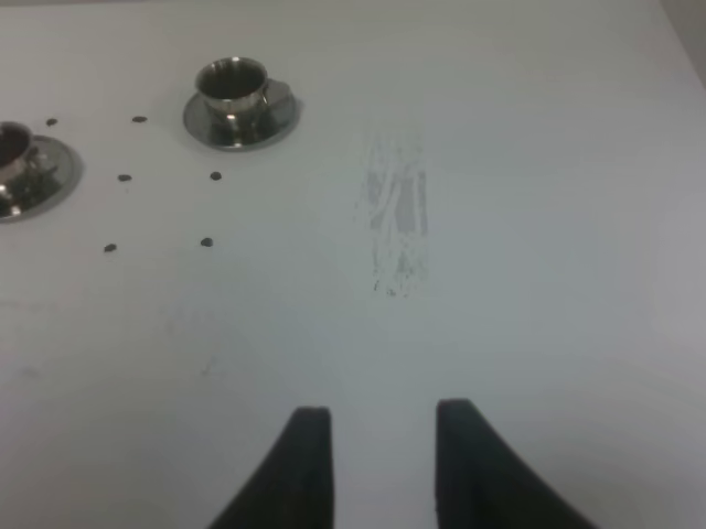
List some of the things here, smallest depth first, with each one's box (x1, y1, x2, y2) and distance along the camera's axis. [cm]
1. metal saucer: [0, 136, 81, 222], 51.8 cm
2. metal saucer: [183, 79, 298, 151], 55.2 cm
3. metal cup: [195, 57, 268, 132], 55.4 cm

